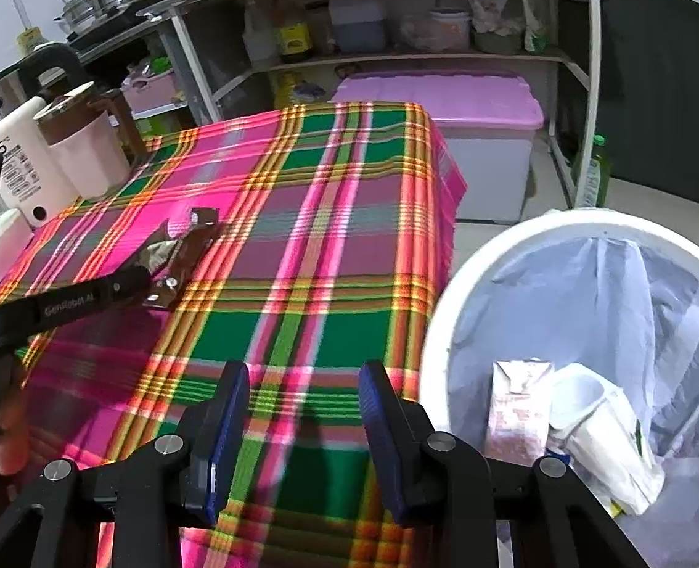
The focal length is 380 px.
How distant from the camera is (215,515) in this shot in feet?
0.21

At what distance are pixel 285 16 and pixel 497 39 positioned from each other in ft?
2.08

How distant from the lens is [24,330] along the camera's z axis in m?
0.12

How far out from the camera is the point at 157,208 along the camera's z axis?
0.33 m

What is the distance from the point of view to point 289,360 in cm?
19.5

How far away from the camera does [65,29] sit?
932 mm

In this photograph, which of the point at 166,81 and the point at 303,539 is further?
the point at 166,81

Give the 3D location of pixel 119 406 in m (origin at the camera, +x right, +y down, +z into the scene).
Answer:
(-0.134, 0.074, 0.187)

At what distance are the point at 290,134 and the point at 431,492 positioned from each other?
0.38m

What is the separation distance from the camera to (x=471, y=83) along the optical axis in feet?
2.89

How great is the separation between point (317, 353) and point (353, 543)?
99 mm

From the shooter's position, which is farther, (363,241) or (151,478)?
(363,241)

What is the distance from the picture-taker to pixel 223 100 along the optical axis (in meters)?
1.00

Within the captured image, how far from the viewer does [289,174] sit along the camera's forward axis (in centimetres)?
32.4

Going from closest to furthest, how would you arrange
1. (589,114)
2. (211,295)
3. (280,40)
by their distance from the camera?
(211,295) → (589,114) → (280,40)

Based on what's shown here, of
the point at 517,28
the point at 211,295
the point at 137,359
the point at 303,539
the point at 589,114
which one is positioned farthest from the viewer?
the point at 517,28

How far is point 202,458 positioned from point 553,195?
1.19 meters

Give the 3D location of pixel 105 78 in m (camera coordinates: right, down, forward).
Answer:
(-0.804, -0.704, 0.949)

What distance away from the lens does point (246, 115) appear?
112.5cm

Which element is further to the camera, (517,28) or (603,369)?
(517,28)

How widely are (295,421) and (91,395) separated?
5.50 inches

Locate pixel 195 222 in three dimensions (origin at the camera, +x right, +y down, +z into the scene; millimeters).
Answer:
(-116, -46, 268)

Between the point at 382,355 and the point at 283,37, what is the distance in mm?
1153
